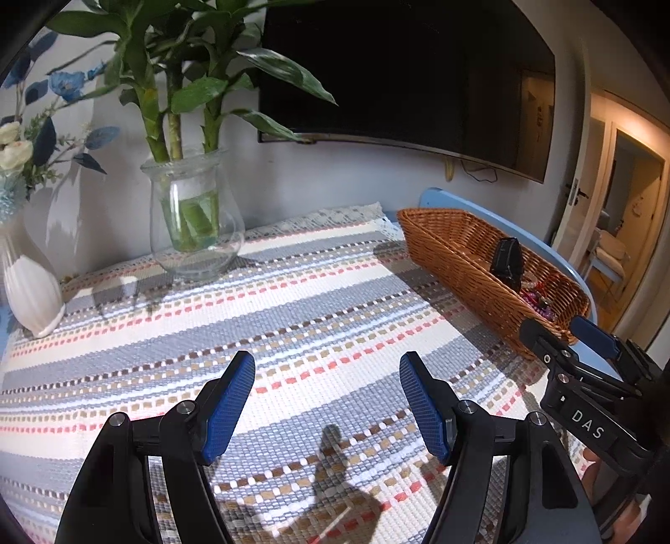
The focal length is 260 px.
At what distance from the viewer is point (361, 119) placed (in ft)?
0.966

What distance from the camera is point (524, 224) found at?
0.951 meters

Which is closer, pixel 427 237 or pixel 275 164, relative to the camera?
pixel 427 237

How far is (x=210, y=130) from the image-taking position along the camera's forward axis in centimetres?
21.8

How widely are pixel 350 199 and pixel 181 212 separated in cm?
32.5

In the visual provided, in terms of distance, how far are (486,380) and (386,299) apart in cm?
14.7

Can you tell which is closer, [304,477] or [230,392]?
[230,392]

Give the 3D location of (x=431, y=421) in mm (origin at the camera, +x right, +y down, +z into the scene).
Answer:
(34, 45, 72)

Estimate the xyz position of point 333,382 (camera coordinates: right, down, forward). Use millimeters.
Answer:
(4, 80, 205)

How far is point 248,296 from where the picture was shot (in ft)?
0.938

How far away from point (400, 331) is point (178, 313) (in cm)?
24.2

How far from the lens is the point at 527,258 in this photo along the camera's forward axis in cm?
31.9

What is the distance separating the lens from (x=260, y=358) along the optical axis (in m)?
0.218

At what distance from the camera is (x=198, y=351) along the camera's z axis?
216 millimetres

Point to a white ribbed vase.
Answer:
[31, 293]

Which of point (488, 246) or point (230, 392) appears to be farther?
point (488, 246)

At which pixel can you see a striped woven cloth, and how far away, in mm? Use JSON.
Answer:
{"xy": [293, 301], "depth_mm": 284}

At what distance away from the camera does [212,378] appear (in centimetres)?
19.5

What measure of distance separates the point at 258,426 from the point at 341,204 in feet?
1.366
